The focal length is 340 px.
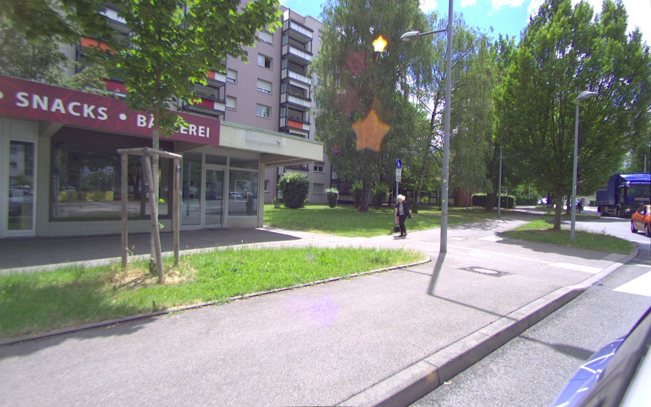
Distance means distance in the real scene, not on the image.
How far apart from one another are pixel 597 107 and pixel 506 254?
821 cm

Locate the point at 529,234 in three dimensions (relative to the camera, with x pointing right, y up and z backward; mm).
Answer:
(8103, -1304, -13115)

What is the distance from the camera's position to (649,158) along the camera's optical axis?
5811cm

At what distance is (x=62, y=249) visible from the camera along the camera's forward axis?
25.8ft

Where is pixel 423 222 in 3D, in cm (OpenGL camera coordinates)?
(532, -113, -1744)

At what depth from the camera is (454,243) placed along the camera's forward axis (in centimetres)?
1042

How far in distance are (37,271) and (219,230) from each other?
6.78 metres

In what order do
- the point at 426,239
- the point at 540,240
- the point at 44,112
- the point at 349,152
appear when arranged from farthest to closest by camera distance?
the point at 349,152
the point at 540,240
the point at 426,239
the point at 44,112

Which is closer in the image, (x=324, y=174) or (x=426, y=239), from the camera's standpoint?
(x=426, y=239)

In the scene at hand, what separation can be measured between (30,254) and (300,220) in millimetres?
11001

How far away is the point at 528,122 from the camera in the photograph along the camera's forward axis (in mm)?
14750

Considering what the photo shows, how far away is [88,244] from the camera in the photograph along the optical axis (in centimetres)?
863

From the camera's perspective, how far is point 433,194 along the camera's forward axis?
150 ft

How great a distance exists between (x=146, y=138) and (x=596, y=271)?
12.7m

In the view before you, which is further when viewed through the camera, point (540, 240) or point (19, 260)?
point (540, 240)

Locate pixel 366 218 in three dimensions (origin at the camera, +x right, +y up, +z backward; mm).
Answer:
(2573, -1010, -19147)

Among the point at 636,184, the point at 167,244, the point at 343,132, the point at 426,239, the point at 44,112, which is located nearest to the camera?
the point at 44,112

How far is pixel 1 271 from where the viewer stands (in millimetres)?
5205

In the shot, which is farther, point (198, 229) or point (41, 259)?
point (198, 229)

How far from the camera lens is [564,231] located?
1412cm

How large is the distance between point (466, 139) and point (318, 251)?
2037cm

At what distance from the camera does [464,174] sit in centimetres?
2426

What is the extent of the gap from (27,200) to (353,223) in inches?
455
